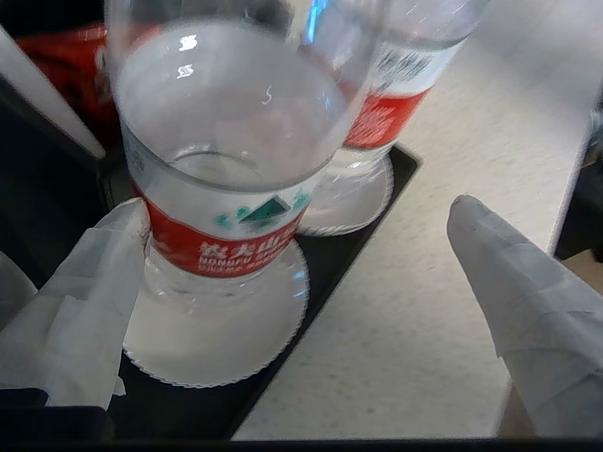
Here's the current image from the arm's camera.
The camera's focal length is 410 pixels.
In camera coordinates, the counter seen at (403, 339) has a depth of 232 mm.
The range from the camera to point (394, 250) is 259 mm.
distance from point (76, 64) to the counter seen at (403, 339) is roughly 221 mm
